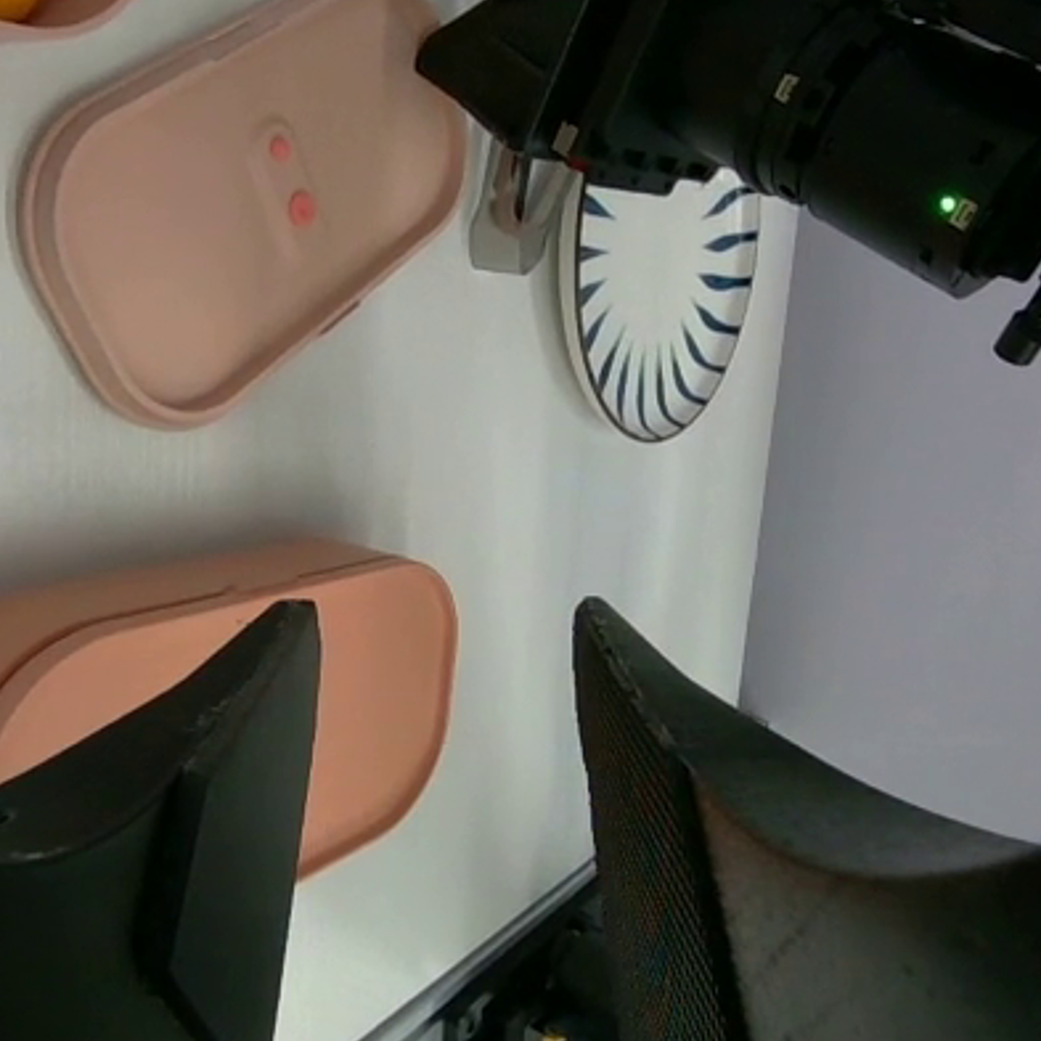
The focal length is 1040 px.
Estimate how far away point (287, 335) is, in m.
0.351
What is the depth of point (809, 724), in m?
0.796
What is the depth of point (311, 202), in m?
0.350
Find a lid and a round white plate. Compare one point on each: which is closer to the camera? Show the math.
Lid: at (215, 205), depth ≈ 32.0 cm
Round white plate: at (658, 271), depth ≈ 53.9 cm
Compare the depths: 32.0 < 53.9
Closer to the camera: lid
